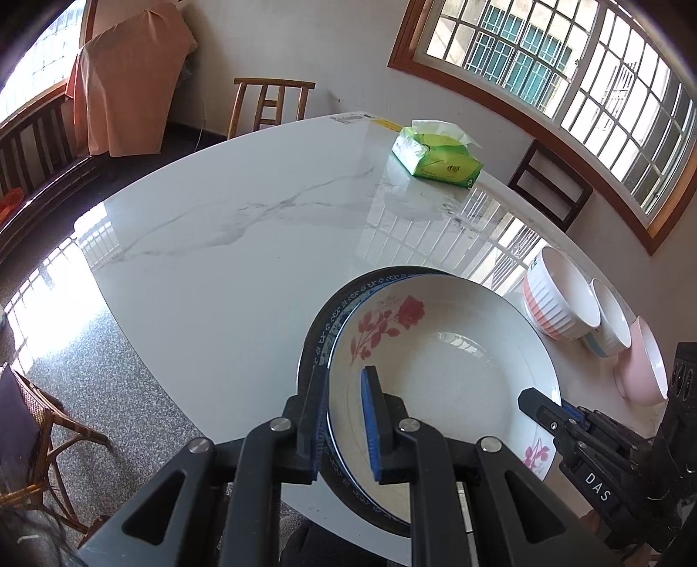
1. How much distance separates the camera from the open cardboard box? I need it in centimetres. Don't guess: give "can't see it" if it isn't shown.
can't see it
2. Does the photo show a white marble table?
Yes
3. Camera distance of the green tissue pack? I need it in centimetres. Don't guess: give "can't see it" if it isn't shown.
35.3
